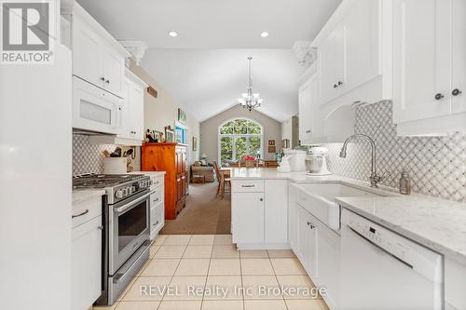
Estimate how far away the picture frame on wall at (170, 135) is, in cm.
615.0
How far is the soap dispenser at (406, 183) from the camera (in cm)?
165.6
